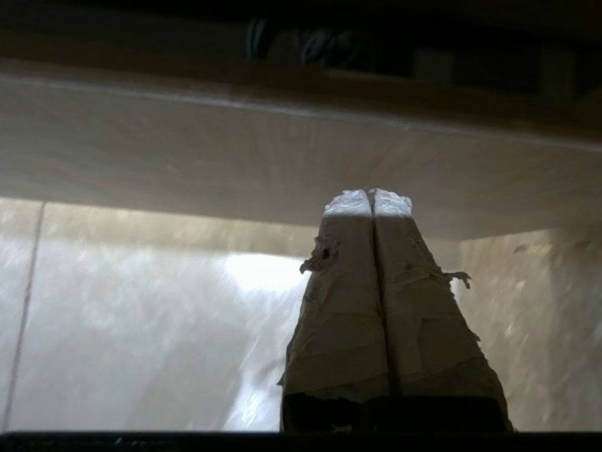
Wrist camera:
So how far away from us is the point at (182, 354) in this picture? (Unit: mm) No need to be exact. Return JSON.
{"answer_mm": 545}
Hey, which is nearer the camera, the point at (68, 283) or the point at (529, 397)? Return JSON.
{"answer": "point at (529, 397)"}
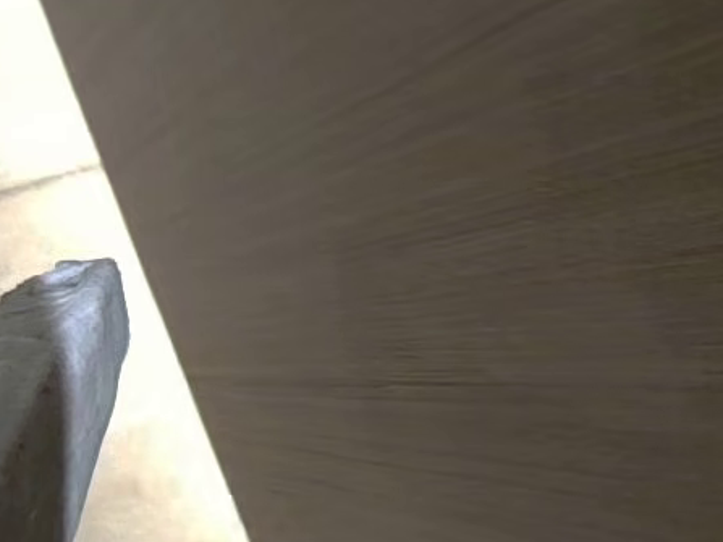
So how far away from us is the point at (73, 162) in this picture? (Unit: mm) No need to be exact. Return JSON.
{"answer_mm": 543}
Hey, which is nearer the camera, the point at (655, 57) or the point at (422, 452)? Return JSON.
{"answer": "point at (655, 57)"}
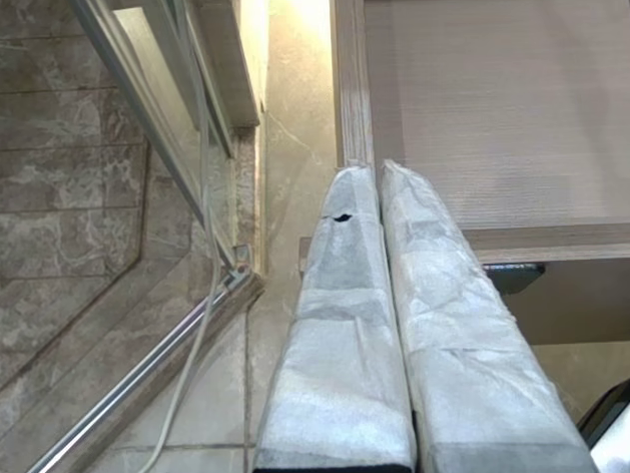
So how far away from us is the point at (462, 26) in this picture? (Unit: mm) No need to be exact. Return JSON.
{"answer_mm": 496}
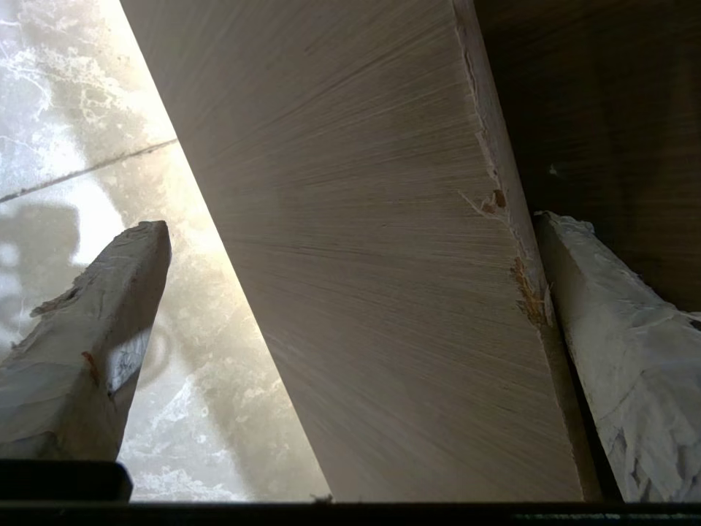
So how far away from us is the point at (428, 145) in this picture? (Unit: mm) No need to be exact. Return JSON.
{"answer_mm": 118}
